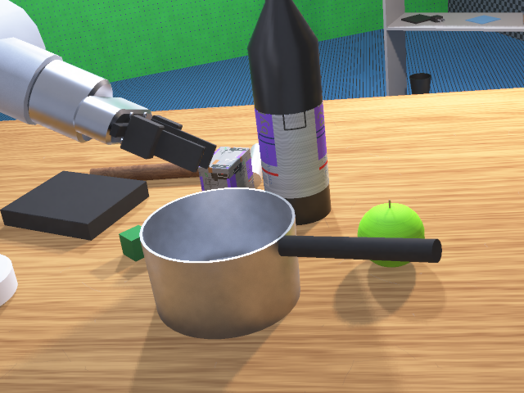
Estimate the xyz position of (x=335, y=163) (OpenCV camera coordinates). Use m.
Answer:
(0.113, -0.051, 1.154)

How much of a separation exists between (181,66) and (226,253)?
12.174 feet

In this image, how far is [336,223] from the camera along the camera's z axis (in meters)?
0.980

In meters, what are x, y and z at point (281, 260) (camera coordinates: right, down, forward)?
(0.020, 0.067, 0.776)

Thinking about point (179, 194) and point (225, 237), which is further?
point (179, 194)

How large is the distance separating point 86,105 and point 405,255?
0.311m

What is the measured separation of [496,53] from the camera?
408.0cm

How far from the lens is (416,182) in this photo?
1062 millimetres

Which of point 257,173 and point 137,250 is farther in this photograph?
point 257,173

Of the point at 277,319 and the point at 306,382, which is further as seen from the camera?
the point at 277,319

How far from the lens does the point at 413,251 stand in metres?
0.675

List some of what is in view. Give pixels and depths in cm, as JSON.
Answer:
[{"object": "block", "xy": [132, 243], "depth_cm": 93.7}]

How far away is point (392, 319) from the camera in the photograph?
2.560 ft

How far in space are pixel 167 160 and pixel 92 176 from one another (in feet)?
1.898

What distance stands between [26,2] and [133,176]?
3298 millimetres

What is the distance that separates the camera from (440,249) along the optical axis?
68.0 centimetres

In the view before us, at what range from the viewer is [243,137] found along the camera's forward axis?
1.293m

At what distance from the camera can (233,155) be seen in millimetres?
985
